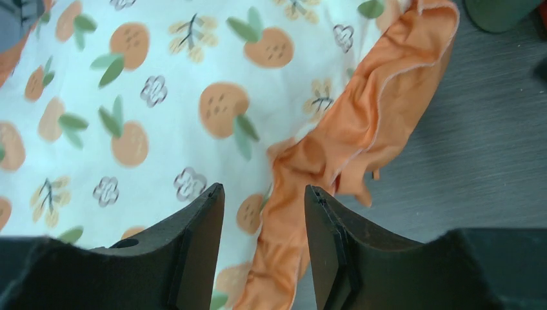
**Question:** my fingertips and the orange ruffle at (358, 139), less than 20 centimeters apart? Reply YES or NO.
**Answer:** YES

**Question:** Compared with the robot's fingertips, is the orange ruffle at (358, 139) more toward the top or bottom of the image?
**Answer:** top

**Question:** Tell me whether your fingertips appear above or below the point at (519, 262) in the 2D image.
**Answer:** above

